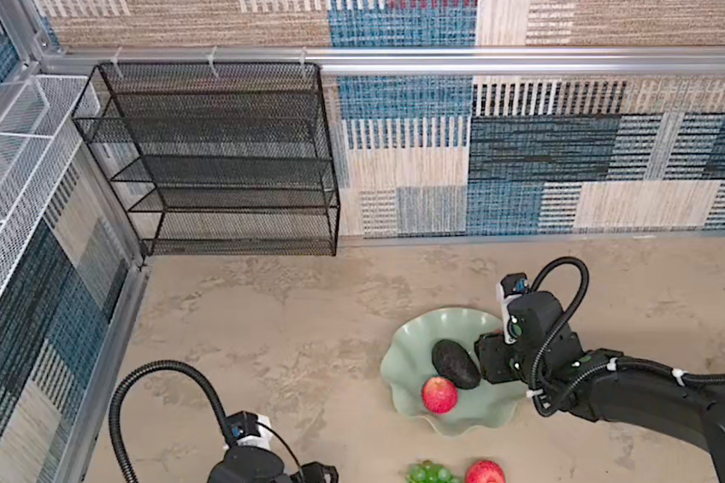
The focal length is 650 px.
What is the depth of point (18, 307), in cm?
91.8
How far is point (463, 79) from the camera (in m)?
1.020
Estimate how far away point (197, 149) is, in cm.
111.0
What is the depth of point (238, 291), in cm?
117.4
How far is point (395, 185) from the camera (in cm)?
118.9
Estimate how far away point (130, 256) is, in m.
1.249
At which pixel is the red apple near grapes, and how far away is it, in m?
(486, 480), 0.878 m
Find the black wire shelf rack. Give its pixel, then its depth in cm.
(203, 159), 112.2 cm
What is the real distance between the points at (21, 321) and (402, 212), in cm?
64.5
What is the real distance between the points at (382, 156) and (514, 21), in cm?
32.0
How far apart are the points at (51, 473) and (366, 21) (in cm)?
82.5
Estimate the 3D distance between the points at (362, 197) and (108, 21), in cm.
47.8
